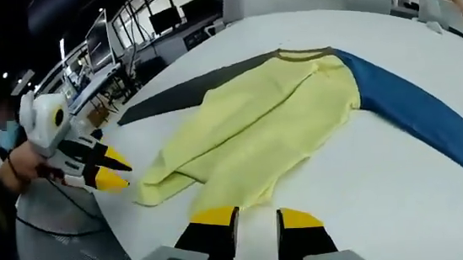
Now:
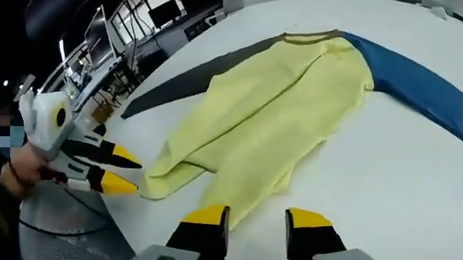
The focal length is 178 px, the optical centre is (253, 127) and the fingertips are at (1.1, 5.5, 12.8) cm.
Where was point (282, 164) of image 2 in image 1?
[266, 177]
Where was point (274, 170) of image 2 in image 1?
[259, 182]
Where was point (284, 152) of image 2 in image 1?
[269, 167]
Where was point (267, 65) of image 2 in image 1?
[260, 80]
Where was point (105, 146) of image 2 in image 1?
[99, 148]
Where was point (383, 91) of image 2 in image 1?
[369, 109]
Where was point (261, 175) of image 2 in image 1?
[246, 186]
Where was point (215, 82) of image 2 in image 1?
[209, 97]
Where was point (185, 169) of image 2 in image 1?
[177, 179]
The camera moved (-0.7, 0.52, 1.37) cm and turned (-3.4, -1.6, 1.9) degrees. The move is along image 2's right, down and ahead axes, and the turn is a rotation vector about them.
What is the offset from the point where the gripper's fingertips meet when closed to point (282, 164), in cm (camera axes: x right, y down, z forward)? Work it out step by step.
Match in image 1: (266, 177)
Lens distortion: small
Corrected for the turn = (266, 177) rotated by (3.4, 1.6, -1.9) degrees = (272, 165)
Shift in x = 272 − 282 = -10 px
Pixels from centre = 272 − 253 = 19 px
Depth = (focal length × move right − pixels from centre × move ahead) / shift = (178 × (-0.7) − 19 × 1.37) / (-10) = (-124.6 − 26.03) / (-10) = -150.63 / (-10) = 15.1 cm
Right of the camera = (x − centre x) × depth / focal length = (282 − 253) × 15.1 / 178 = 2.5 cm
Down from the camera = (y − centre y) × depth / focal length = (164 − 127) × 15.1 / 178 = 3.1 cm
Offset = (right, down, depth) − fingertips = (2.5, 3.1, 15.1) − (1.1, 5.5, 12.8) = (1.4, -2.4, 2.3) cm
Is that point where the fingertips would close? no
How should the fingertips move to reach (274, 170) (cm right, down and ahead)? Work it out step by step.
Match in image 1: (259, 182)
Lens distortion: small
Corrected for the turn = (259, 182) rotated by (3.4, 1.6, -1.9) degrees = (265, 170)
Shift in x = 265 − 274 = -9 px, too small to triangulate
Depth by eye ≈ 15.2 cm
Right of the camera ≈ 1.9 cm
Down from the camera ≈ 3.8 cm
Offset = (right, down, depth) − fingertips = (1.9, 3.8, 15.2) − (1.1, 5.5, 12.8) = (0.8, -1.7, 2.4) cm
Is that point where the fingertips would close? no
